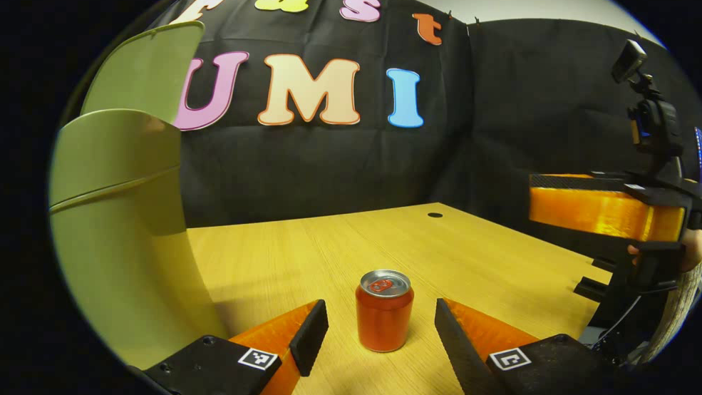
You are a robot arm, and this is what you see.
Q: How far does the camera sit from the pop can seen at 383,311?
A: 6.4 in
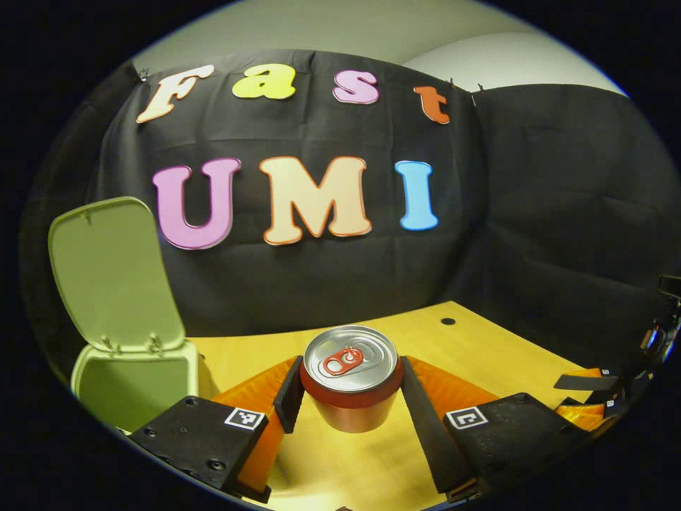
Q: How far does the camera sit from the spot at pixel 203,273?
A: 22.5 in
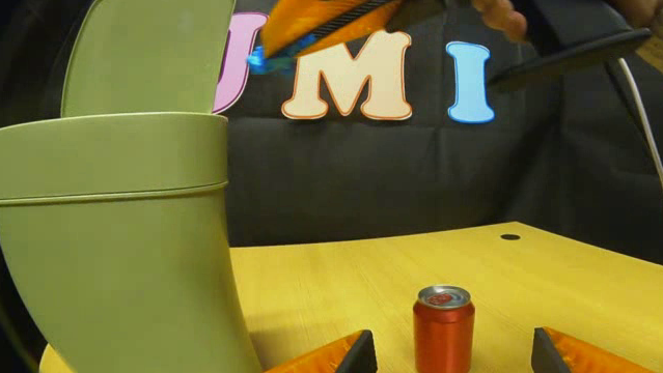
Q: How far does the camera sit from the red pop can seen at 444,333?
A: 9.1 in
